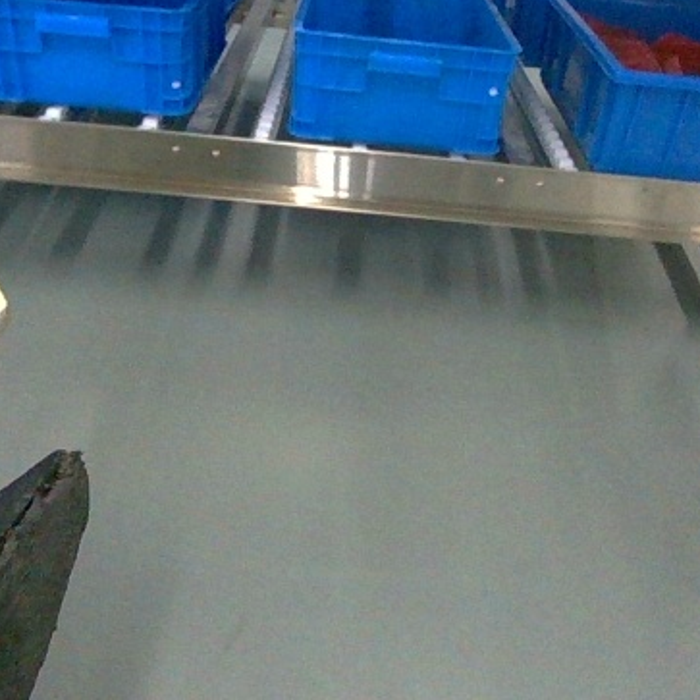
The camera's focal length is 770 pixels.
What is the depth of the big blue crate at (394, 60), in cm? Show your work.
Physical span ≈ 31.0 cm
Edge pixels: (296, 52), (512, 71)
Apparent span = √((512 - 296)² + (71 - 52)²) = 217 px
Depth = focal length × physical span / apparent span = 770 × 31.0 / 217 = 110.0 cm
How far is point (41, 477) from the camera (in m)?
0.096
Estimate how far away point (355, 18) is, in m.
1.519
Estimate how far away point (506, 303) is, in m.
1.437
